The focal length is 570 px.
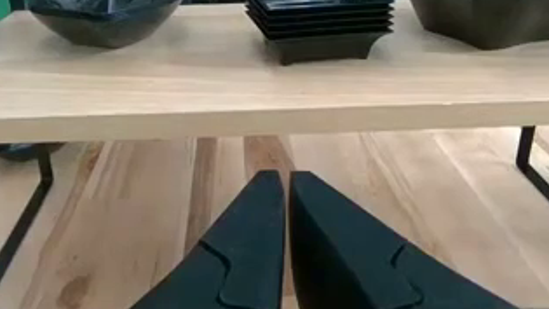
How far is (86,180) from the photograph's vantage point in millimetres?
481

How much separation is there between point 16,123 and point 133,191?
245 millimetres

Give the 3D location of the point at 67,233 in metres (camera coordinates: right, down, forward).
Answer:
(-0.155, 0.058, 0.418)

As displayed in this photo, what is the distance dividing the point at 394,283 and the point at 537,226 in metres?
0.397

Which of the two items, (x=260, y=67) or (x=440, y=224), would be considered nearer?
(x=260, y=67)

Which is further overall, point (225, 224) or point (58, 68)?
point (58, 68)

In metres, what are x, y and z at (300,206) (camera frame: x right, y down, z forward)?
(0.004, 0.008, 0.090)

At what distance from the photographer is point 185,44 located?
310mm

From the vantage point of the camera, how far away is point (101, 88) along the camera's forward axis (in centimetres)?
25.5

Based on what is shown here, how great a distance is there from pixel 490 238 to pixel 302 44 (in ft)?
0.728

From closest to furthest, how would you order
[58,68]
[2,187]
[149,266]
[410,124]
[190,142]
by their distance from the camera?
1. [410,124]
2. [58,68]
3. [149,266]
4. [2,187]
5. [190,142]

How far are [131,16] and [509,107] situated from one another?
0.194 metres

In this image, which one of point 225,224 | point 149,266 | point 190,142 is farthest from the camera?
point 190,142

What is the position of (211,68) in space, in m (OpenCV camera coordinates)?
(-0.031, -0.042, 0.276)

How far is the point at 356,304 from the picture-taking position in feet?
0.221

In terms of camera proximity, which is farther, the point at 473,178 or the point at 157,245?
the point at 473,178

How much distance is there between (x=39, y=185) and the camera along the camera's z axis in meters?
0.465

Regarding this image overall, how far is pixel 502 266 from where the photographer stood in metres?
0.383

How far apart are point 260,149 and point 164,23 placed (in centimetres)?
20.5

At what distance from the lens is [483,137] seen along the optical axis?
0.540m

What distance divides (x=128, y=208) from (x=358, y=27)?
0.256 metres

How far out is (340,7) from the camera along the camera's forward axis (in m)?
0.266

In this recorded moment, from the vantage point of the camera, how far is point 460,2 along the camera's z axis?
0.295 metres
